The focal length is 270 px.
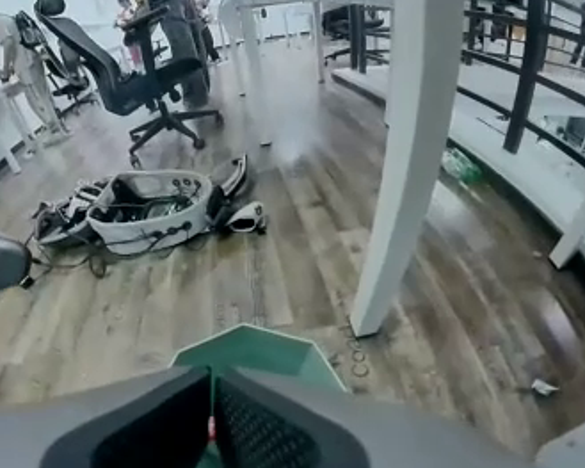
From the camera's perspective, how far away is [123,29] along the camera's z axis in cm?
83.1

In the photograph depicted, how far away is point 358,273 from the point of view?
2.341ft

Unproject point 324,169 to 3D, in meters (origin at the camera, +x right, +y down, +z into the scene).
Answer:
(0.131, -0.251, 1.081)

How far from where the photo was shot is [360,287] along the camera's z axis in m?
0.528

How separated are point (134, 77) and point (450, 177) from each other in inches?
57.15

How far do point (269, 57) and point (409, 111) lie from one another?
12.115 feet

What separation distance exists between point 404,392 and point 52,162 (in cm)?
249.1

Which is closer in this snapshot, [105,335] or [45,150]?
[105,335]

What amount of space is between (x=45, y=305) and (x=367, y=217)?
1.080 metres

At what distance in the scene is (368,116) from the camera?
57.85 inches

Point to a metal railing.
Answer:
(536, 13)

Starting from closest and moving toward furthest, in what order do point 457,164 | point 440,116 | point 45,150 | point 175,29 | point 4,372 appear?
point 440,116
point 4,372
point 457,164
point 175,29
point 45,150

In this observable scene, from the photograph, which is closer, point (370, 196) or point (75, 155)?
point (370, 196)

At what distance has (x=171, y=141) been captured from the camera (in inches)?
57.78

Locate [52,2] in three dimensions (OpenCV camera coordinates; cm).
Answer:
(-108.6, -119.0, 72.6)

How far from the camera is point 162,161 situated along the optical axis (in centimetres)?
127.8

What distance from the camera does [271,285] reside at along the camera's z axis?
692 millimetres

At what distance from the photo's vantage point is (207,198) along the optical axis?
0.808 metres
